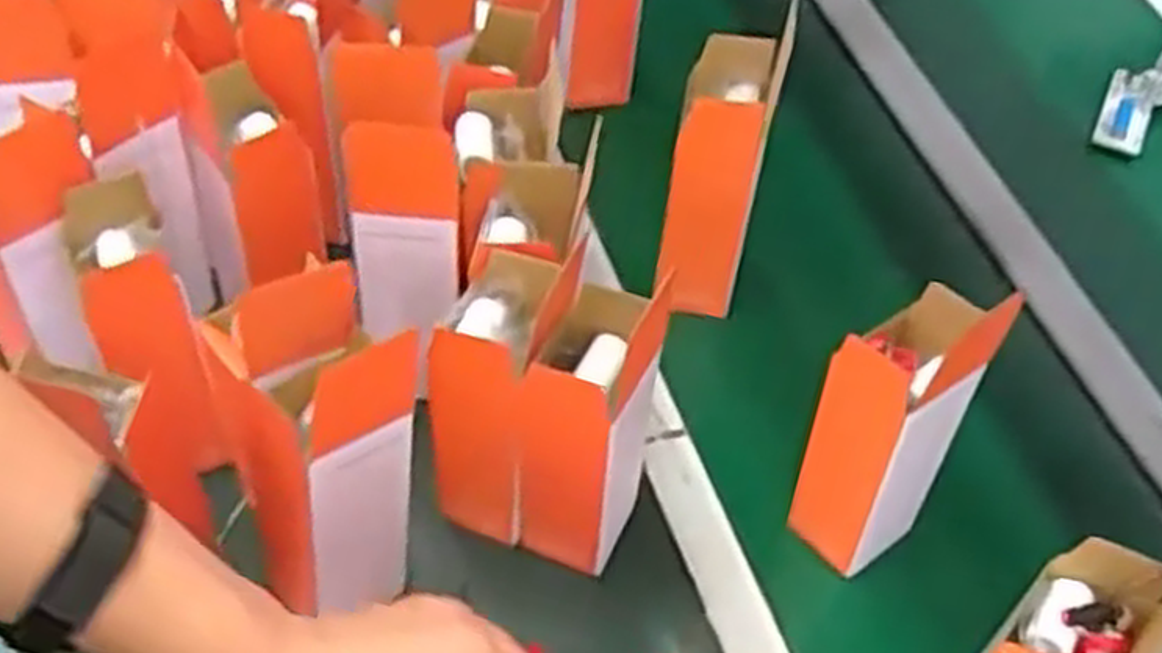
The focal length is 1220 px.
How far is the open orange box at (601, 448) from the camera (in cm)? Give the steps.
Edge pixels: (609, 288), (559, 565)
Actual span ≈ 16.8 cm
Span in the image = √((609 − 559)² + (565 − 288)²) = 281 px
Depth = focal length × actual span / span in the image = 1220 × 16.8 / 281 = 72.9 cm
